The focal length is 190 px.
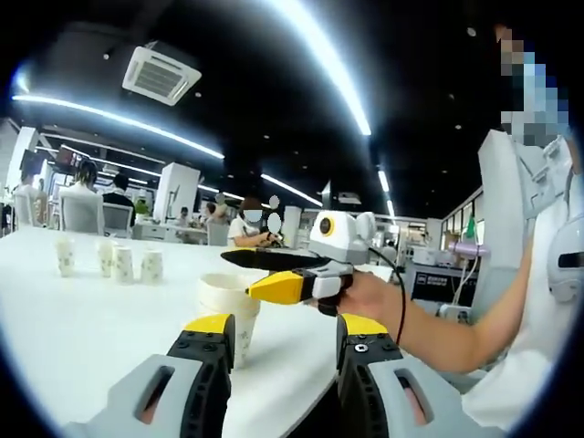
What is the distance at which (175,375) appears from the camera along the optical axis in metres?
0.044

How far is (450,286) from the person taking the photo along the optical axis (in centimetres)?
193.5

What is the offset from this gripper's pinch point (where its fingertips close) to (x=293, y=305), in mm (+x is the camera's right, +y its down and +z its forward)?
(10, 139, 331)

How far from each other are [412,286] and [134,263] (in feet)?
9.692

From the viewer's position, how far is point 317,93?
6.679ft

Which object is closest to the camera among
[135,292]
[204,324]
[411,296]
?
[204,324]

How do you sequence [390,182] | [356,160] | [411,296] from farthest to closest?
[390,182] → [356,160] → [411,296]

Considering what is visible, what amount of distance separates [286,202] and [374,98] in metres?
3.942

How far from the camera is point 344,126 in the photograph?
2.631m

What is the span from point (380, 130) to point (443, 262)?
86.90 inches

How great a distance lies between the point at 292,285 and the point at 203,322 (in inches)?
3.50

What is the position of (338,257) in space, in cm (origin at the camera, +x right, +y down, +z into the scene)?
(6.1, 3.7, 24.1)

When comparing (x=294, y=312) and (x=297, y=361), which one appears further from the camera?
(x=294, y=312)

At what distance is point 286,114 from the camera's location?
2596 millimetres

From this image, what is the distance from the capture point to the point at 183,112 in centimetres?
254.1

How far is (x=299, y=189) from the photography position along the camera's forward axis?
215.81 inches

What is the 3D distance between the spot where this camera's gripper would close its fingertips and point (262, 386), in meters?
0.135

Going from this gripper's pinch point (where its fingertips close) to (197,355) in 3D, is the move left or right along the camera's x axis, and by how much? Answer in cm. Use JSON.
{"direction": "left", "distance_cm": 3.5}

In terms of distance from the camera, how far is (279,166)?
178.22 inches

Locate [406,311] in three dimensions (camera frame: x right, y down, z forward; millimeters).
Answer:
(164, 117, 220)

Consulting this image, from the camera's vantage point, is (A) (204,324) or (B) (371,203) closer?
(A) (204,324)

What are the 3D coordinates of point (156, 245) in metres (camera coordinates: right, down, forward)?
(-0.724, 0.093, 0.864)

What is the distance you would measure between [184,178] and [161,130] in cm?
215.0

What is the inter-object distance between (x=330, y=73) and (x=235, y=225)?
199.8 cm

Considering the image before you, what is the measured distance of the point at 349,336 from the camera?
0.263 feet

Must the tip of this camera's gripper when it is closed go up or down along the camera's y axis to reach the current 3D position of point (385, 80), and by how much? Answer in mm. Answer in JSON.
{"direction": "up", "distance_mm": 1707}
